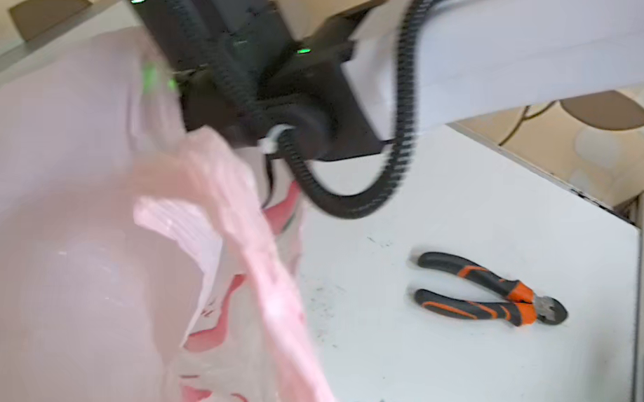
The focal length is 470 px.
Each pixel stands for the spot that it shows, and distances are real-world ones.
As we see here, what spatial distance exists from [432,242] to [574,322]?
161 mm

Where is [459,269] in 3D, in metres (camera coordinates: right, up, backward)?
(0.138, -0.063, -0.454)

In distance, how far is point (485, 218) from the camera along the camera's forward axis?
0.51 meters

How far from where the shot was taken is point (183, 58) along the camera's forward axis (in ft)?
0.87

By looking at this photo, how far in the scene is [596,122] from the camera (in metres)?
0.55

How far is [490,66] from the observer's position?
19.8 centimetres

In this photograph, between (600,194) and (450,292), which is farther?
(600,194)

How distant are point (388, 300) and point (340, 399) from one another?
0.310 ft

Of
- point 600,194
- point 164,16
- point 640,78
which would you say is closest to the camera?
point 640,78

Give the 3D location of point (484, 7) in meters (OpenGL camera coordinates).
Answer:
(0.069, 0.077, -0.187)

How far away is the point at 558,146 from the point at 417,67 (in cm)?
47.8

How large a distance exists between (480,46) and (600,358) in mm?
380

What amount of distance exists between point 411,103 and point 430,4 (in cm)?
4.2

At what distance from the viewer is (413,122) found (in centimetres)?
21.4

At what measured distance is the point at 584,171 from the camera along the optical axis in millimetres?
604

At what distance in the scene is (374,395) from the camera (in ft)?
1.30

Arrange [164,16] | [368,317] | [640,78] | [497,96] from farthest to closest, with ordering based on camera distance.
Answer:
[368,317] > [164,16] > [497,96] > [640,78]

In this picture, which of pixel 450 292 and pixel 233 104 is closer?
pixel 233 104

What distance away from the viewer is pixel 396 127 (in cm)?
21.5

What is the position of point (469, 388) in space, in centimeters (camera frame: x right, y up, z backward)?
(13.2, -15.3, -40.9)

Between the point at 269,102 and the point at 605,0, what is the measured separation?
0.17m

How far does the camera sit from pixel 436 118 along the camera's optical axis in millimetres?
227

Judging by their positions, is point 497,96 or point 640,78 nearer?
point 640,78
